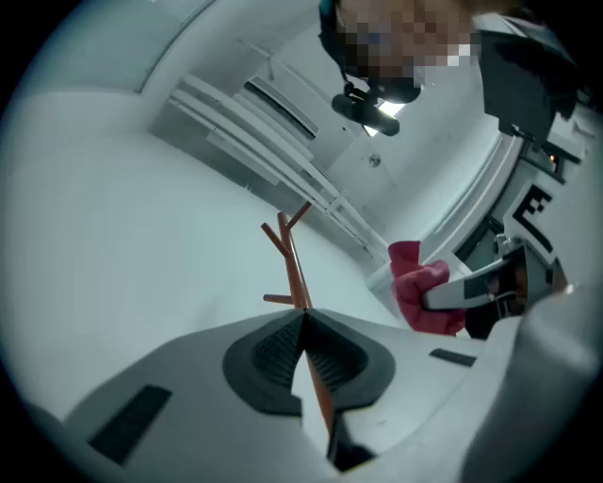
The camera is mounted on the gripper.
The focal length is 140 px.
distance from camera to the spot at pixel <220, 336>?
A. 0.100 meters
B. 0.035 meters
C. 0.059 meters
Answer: C.
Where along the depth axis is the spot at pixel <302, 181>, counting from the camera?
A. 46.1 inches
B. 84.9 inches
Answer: A.
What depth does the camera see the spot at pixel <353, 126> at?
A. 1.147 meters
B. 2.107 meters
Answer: A.
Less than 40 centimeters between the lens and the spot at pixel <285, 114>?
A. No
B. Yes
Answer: A.
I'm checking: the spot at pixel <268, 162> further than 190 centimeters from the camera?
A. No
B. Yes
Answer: A.
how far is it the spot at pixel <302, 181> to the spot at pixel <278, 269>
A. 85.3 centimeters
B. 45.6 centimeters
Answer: A.
